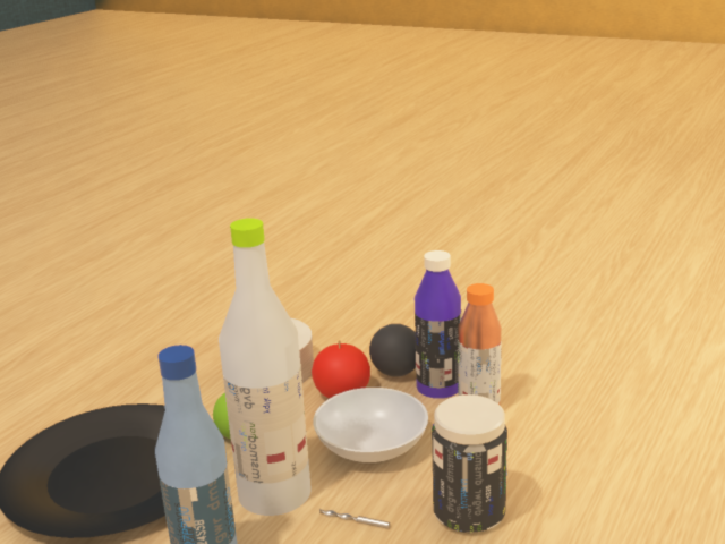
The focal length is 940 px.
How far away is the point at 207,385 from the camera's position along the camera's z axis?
1.178m

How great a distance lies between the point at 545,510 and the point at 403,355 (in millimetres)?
281

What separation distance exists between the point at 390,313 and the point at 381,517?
44.3 cm

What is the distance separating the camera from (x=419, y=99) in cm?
242.9

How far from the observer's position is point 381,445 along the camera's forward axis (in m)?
1.037

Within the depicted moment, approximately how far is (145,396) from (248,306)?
361mm

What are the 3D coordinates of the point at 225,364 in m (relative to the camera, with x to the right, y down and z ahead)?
(-0.129, 0.087, 0.887)

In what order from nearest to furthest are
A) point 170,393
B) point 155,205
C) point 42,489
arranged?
point 170,393, point 42,489, point 155,205

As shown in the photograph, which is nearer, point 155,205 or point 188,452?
point 188,452

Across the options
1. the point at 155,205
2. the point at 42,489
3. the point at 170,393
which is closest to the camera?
the point at 170,393

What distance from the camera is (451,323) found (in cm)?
108.8

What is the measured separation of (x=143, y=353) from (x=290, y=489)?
0.409 metres

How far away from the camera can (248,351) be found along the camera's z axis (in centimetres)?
86.7

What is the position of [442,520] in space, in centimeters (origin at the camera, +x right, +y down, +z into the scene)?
(7.8, 24.2, 91.0)

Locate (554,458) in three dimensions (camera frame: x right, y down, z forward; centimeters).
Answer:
(20.7, 20.1, 100.8)

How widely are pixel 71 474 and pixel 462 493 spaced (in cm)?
43.1

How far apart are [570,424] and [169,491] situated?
0.477 metres

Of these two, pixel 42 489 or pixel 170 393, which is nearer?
pixel 170 393

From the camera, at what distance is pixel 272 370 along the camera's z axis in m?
0.877

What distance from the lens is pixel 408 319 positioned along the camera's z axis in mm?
1317

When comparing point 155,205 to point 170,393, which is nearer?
point 170,393

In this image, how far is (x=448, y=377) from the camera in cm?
111.6

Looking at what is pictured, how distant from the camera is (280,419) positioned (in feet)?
2.957
